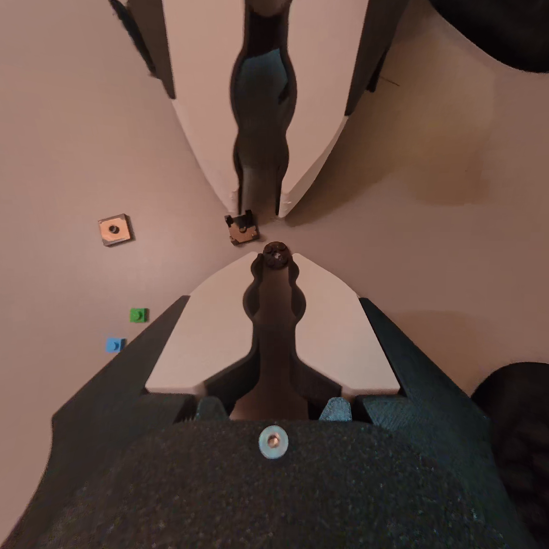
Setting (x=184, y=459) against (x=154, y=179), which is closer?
(x=184, y=459)

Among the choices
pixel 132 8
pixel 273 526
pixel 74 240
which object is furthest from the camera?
pixel 74 240

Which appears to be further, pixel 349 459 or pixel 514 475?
pixel 514 475

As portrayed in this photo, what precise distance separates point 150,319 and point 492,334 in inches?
7.93

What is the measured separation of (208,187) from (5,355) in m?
0.153

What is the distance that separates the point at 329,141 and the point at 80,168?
0.501ft

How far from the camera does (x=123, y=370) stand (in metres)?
0.067

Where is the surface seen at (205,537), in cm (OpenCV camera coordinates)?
(-1.1, 4.1, 3.8)

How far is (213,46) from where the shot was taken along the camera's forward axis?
0.086m

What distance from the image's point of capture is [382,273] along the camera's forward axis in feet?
0.481

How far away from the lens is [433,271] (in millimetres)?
146

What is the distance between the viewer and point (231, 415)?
0.140m

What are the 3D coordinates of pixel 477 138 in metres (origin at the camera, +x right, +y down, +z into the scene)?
(0.129, -0.086, 0.153)

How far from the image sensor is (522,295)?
0.144 metres

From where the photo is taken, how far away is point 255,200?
151 mm

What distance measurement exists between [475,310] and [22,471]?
27.4cm

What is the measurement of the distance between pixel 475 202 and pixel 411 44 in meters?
0.113

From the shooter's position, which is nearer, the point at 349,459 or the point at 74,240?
the point at 349,459

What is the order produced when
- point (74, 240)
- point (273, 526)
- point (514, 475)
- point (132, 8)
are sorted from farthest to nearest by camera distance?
1. point (74, 240)
2. point (514, 475)
3. point (132, 8)
4. point (273, 526)

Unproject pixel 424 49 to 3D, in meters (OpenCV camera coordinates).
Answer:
(0.098, -0.147, 0.159)

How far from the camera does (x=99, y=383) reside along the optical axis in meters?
0.063

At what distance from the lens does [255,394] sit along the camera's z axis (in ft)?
0.463

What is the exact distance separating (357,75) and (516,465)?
192 mm
